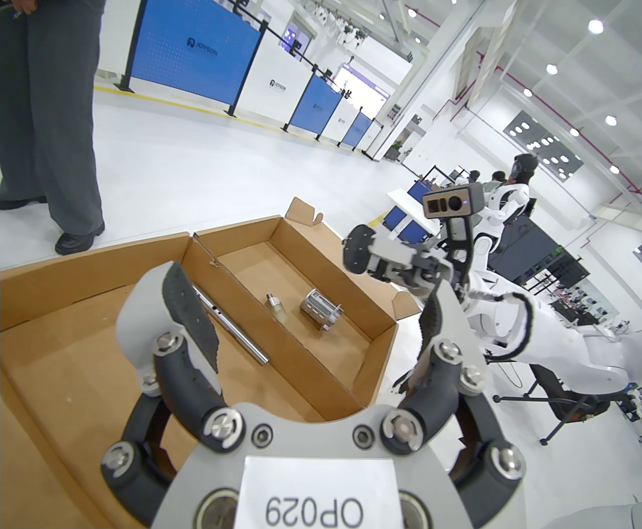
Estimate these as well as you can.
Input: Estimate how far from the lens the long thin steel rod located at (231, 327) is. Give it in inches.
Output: 12.4
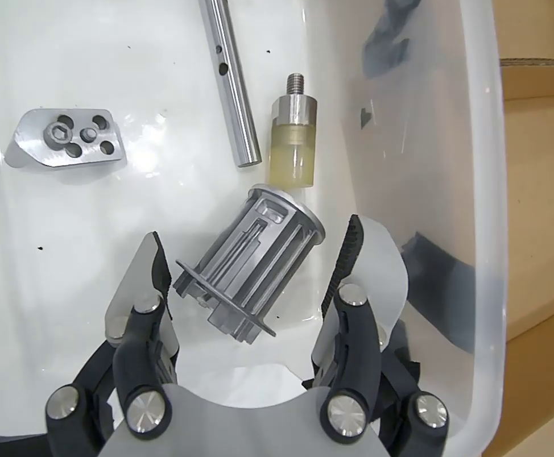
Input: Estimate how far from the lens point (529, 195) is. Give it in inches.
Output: 9.3
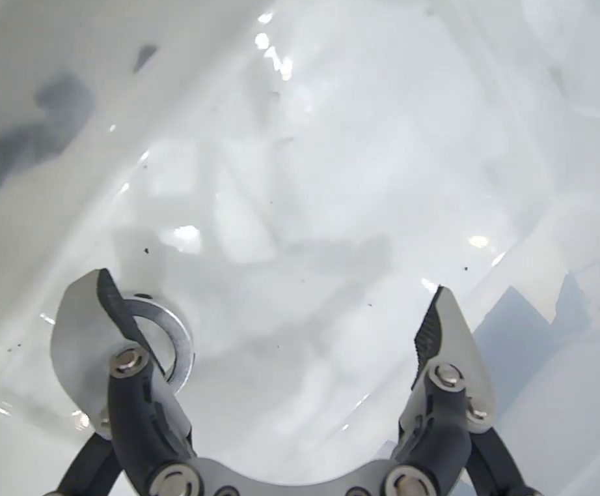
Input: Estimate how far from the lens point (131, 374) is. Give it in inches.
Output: 3.1
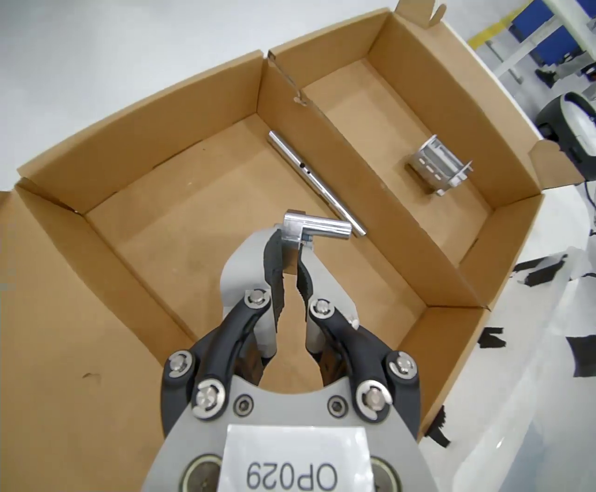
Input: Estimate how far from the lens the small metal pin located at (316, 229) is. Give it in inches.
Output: 5.2
